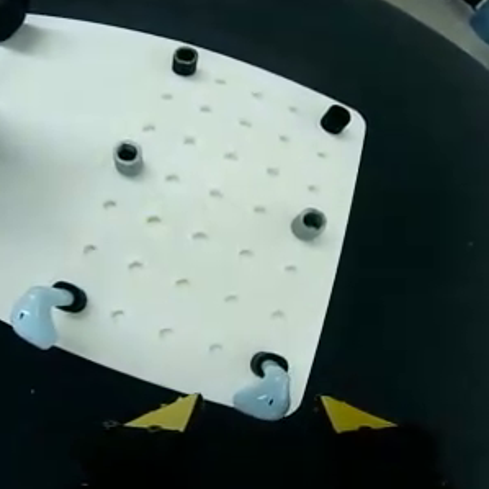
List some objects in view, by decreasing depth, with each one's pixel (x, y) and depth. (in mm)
1. black cylinder: [334, 120], 156 mm
2. gray cylinder: [308, 224], 144 mm
3. black cylinder: [183, 62], 139 mm
4. gray cylinder: [128, 156], 128 mm
5. light blue plastic part: [269, 398], 99 mm
6. light blue plastic part: [31, 318], 85 mm

